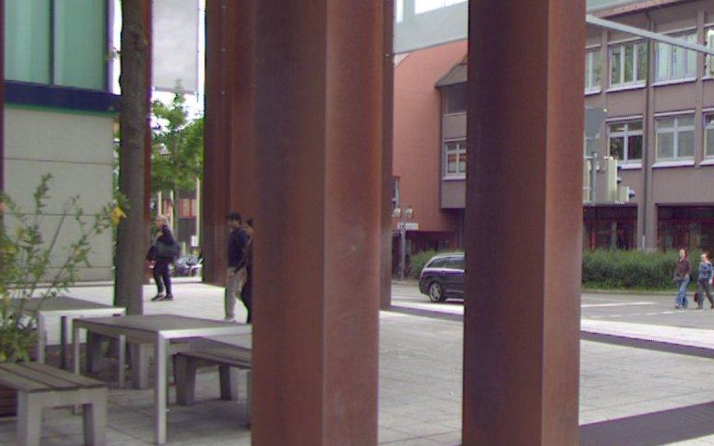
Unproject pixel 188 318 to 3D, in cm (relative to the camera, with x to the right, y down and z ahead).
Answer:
(-126, 71, 705)

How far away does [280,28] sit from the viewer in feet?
16.3

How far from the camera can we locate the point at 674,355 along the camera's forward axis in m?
10.7

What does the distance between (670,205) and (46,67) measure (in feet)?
97.2

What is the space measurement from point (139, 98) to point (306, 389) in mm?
4353

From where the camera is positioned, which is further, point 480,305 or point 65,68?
point 65,68

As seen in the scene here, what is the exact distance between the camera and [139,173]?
10940 millimetres

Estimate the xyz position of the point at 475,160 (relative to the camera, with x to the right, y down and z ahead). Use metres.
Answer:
(0.81, -0.41, 6.07)

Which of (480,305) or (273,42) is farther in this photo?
(480,305)

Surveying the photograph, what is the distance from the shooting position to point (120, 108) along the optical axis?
10.9 metres

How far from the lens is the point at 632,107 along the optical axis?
40.7m

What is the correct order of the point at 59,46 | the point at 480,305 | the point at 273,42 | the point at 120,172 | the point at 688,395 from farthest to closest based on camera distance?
the point at 59,46 → the point at 120,172 → the point at 688,395 → the point at 480,305 → the point at 273,42

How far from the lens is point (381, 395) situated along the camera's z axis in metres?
8.15

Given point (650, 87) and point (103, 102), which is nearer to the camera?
point (103, 102)

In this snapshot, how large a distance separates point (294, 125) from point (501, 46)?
174 centimetres

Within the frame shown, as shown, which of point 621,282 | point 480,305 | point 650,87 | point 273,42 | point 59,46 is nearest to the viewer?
point 273,42

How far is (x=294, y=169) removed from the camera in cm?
486

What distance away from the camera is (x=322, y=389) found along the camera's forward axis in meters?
8.49

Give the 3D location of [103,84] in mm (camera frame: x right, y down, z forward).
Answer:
(-6136, -3270, 23073)

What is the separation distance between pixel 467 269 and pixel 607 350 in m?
5.62

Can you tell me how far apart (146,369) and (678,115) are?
34503 millimetres

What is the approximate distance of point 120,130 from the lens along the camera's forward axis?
35.8 ft

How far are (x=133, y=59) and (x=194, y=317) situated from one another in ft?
15.0
